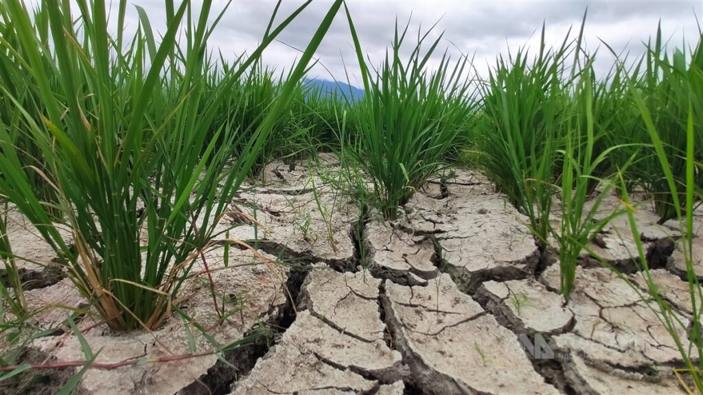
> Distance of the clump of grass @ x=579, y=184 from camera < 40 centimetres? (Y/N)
N.
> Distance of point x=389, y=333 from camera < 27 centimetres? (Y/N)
N.
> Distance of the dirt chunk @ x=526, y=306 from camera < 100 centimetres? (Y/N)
Y.
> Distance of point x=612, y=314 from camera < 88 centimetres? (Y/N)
Y.
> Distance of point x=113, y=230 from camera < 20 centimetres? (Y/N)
N.
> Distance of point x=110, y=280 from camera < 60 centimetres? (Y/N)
Y.
